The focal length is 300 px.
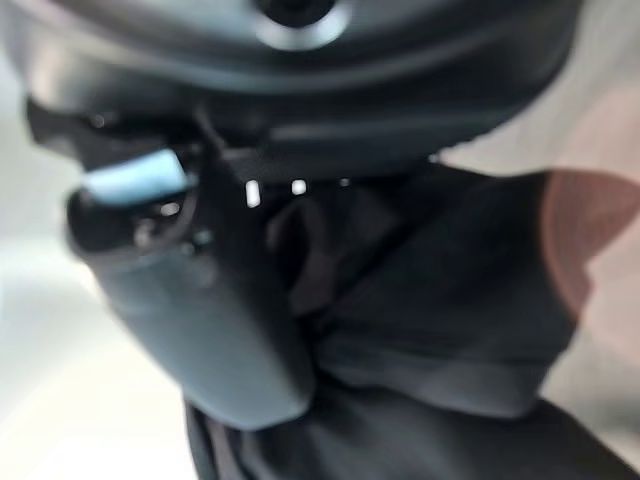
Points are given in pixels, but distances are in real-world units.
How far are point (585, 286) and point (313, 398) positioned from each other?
89 millimetres

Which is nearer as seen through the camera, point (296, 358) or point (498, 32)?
point (498, 32)

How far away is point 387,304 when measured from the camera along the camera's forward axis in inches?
3.58

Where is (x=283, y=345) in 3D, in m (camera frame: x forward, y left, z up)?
(0.071, 0.008, -0.022)

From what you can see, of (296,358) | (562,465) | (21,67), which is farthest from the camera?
(562,465)

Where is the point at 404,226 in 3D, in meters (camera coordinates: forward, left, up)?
(0.086, -0.024, 0.007)

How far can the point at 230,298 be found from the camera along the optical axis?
0.187ft

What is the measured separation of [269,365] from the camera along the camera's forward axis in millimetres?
70

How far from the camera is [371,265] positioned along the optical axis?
0.091 meters

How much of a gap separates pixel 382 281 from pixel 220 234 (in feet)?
0.181

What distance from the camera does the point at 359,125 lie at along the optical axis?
0.201ft

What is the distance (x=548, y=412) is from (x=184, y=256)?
0.129 m

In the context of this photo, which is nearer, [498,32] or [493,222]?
[498,32]

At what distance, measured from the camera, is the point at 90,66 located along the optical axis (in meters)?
0.044

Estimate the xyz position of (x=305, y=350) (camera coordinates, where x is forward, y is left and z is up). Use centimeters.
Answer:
(8.1, 0.4, -2.7)

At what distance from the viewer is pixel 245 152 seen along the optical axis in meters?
0.061

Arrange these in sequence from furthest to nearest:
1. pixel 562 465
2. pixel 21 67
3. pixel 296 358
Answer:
pixel 562 465
pixel 296 358
pixel 21 67

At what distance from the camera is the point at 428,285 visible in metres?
0.095

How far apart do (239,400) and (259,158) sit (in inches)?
2.24

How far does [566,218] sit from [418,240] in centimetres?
5.3

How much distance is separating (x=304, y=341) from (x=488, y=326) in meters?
0.052

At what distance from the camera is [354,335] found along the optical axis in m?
0.086
